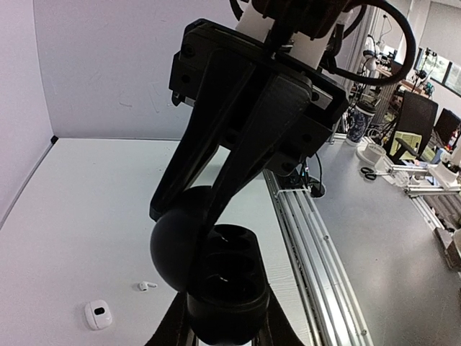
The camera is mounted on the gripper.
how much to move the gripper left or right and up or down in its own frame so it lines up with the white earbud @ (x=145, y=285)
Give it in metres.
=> You'd move 0.146 metres to the left and 0.282 metres down.
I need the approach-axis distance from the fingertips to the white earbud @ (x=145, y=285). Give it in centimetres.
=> Looks like 21.4 centimetres.
